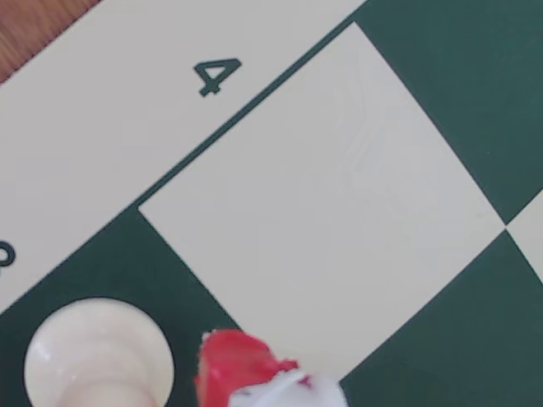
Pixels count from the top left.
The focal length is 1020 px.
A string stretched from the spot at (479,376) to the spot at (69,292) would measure 60 mm.
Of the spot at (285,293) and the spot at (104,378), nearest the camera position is the spot at (104,378).
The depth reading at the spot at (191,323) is 131 mm.
